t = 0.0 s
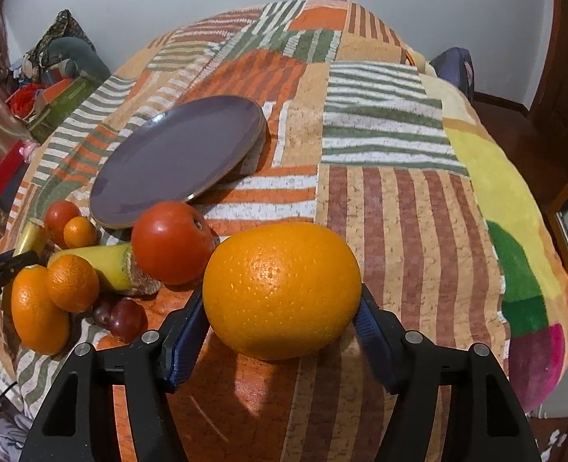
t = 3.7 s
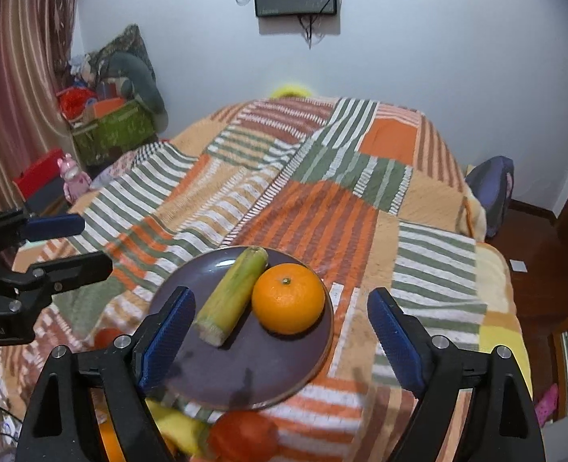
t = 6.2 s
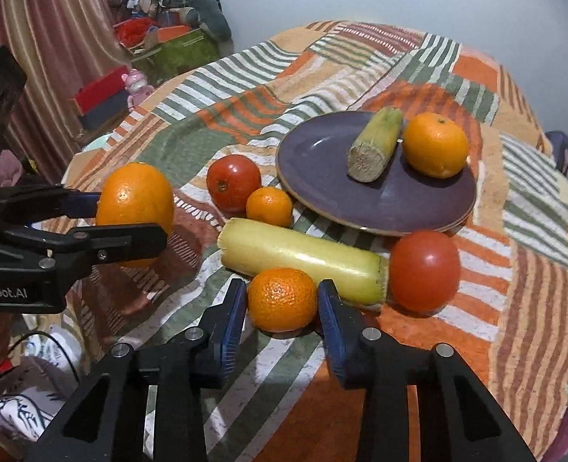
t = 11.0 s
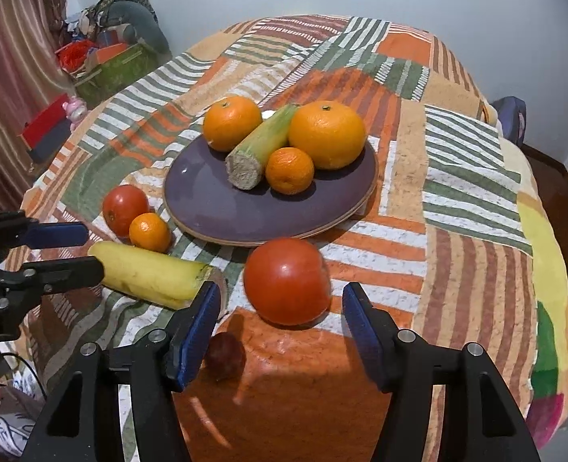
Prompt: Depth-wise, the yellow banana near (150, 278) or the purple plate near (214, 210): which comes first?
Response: the yellow banana

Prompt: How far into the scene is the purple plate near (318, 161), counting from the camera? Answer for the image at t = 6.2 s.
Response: 22.7 centimetres

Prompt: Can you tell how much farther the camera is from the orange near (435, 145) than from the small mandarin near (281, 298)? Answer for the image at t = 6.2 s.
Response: 6.3 centimetres

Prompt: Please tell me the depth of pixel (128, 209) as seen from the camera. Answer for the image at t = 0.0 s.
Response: 18.2 centimetres

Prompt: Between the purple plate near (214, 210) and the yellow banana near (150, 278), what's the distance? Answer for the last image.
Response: 7.9 centimetres

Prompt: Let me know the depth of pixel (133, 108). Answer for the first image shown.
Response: 32.8 centimetres

